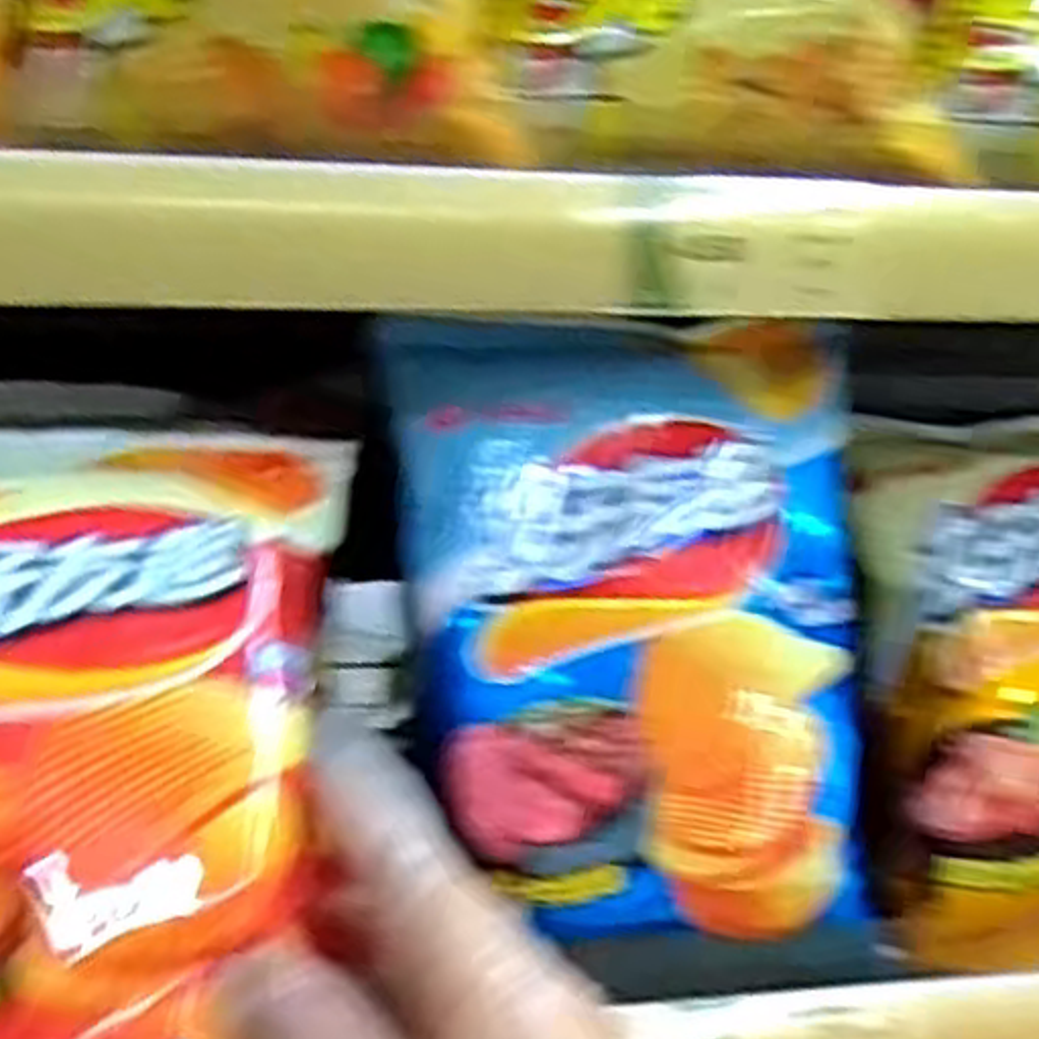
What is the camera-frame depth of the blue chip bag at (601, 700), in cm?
39.3
